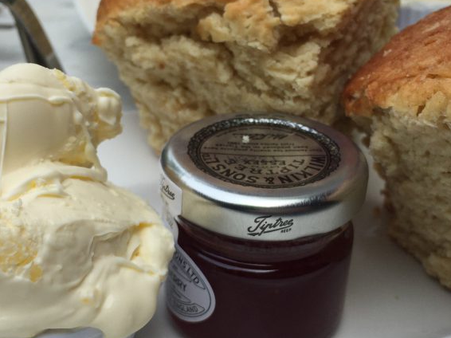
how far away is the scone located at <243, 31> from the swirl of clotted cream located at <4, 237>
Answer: 8.9 cm.
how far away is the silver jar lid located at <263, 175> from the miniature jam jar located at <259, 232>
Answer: 1.6 cm.
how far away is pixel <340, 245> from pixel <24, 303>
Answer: 7.3 cm.
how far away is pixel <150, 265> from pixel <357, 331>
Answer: 5.9 cm.
